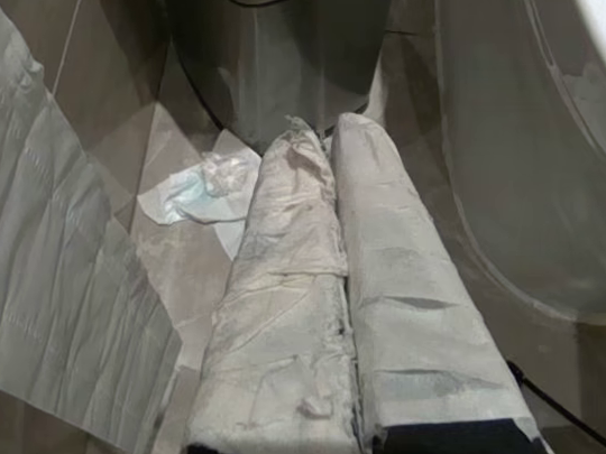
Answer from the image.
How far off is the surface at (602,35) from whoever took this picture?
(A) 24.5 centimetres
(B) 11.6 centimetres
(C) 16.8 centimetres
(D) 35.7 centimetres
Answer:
(D)
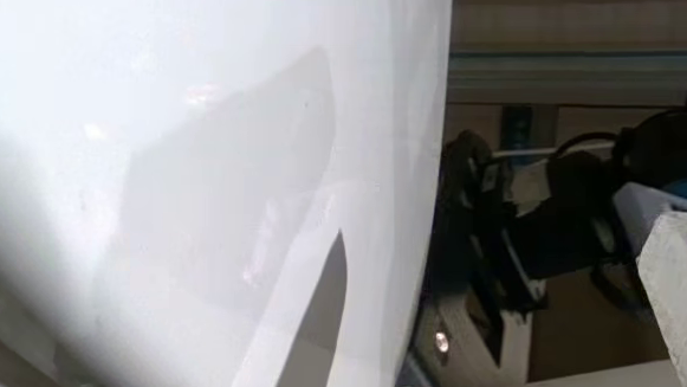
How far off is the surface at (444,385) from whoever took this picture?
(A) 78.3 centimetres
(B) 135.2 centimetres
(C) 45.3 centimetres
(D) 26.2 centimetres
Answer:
(C)
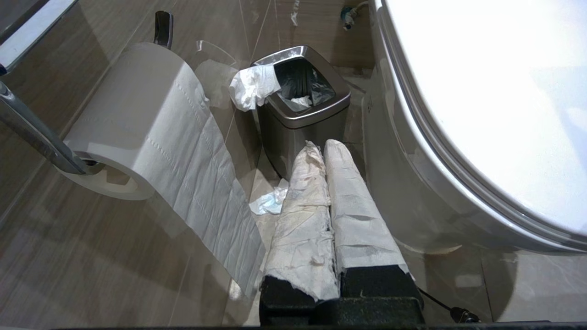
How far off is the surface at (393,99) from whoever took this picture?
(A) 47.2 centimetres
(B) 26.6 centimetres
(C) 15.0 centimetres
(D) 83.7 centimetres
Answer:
(A)
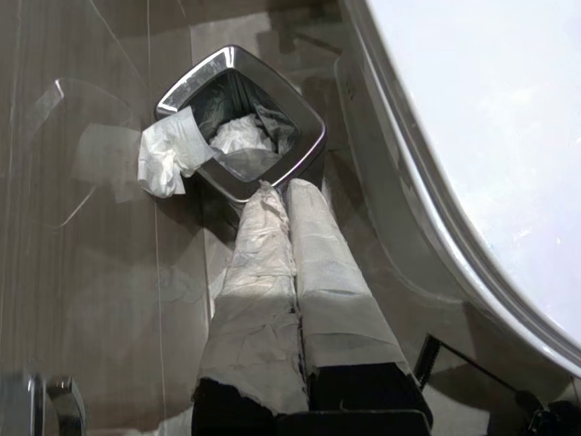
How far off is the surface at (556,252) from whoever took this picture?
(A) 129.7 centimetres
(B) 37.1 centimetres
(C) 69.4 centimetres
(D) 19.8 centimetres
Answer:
(B)
